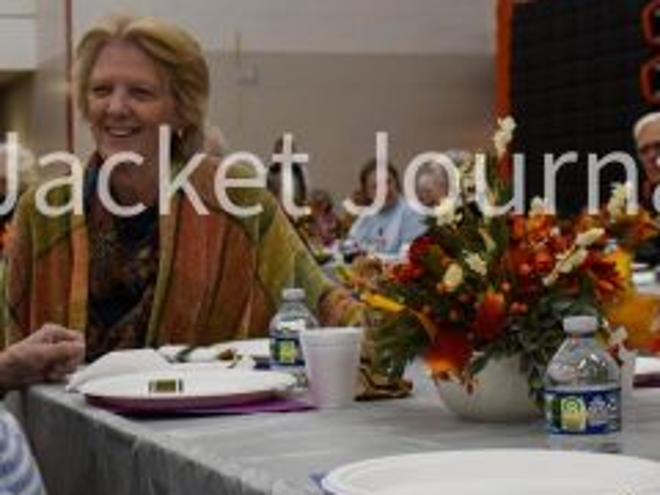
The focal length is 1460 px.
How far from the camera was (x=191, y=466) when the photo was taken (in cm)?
166

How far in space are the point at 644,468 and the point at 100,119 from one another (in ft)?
5.65

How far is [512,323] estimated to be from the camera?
1.82 meters

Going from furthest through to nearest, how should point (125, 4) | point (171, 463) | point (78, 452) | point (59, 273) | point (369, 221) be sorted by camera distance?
point (125, 4) → point (369, 221) → point (59, 273) → point (78, 452) → point (171, 463)

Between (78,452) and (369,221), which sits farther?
(369,221)

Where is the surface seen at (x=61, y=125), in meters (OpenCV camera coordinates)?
(-1.92, -0.88, 10.40)

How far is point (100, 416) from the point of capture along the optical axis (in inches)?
79.5

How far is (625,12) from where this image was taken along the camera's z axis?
9705 millimetres

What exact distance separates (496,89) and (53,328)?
9296 millimetres

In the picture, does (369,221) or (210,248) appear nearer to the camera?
(210,248)

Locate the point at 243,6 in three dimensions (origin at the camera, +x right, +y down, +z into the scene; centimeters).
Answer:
(-65, -180, 1085)

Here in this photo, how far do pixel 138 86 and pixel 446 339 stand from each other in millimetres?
1274

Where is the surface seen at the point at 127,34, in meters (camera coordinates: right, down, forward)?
(-0.41, -0.43, 2.92)

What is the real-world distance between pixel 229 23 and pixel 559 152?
2.61m

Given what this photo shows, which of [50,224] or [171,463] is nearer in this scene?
[171,463]

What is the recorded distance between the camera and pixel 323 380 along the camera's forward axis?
203 centimetres

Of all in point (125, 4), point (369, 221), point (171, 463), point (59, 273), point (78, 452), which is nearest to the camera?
point (171, 463)

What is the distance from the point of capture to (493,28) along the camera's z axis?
11.6 m

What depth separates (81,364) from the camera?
2.40m

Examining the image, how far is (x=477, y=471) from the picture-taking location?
1471 millimetres

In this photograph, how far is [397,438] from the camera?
1.78 meters

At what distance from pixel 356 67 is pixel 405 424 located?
9426 mm

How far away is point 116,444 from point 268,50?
30.1 ft
